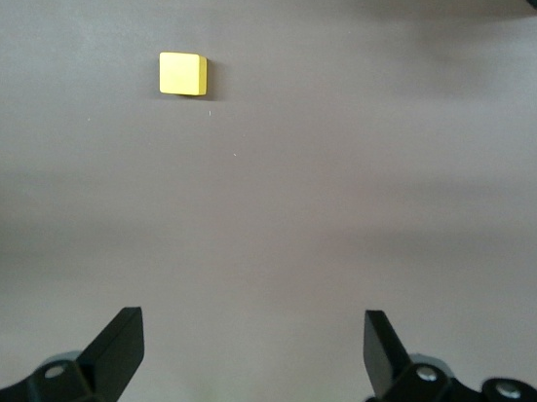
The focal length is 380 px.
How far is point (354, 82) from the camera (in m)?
0.52
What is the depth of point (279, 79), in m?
0.52
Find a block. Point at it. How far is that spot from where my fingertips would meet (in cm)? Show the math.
Where the fingertips would meet: at (257, 319), depth ≈ 16.4 cm
Block: at (182, 75), depth ≈ 46.2 cm
Forward = object depth - fingertip depth = 46.2 - 16.4 = 29.8 cm
Right of the fingertips ≈ -11.1 cm
Down from the fingertips ≈ -19.1 cm
Distance = sqrt(forward^2 + right^2 + down^2) = sqrt(29.8^2 + (-11.1)^2 + (-19.1)^2) = 37.1 cm
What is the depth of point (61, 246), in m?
0.58
